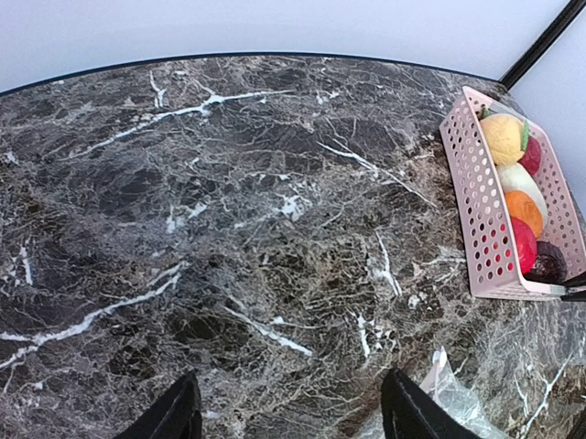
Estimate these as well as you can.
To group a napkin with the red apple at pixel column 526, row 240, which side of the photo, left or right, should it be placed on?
right
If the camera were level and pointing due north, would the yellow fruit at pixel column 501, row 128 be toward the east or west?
east
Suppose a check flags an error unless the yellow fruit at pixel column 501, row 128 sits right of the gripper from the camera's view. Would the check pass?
yes
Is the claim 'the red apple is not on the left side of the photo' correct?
yes
